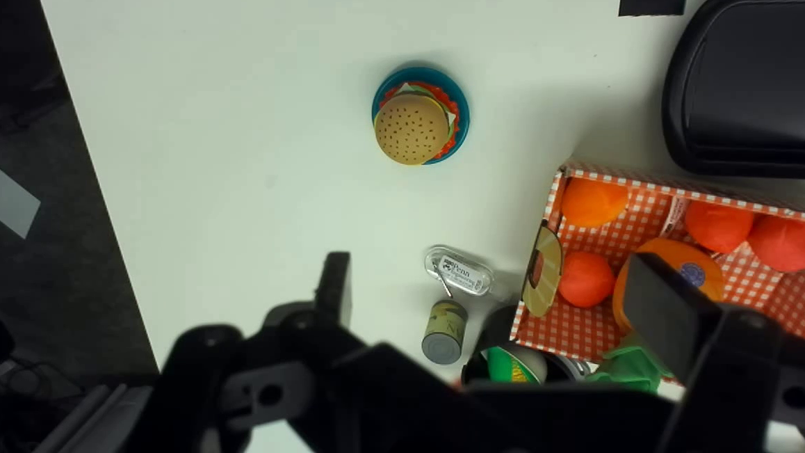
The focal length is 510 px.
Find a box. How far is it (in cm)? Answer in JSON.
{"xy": [575, 332], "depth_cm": 48.8}
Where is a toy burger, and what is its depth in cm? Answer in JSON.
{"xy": [421, 109], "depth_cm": 45.0}
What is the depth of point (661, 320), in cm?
13.7
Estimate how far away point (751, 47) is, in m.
0.417
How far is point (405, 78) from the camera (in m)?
0.490
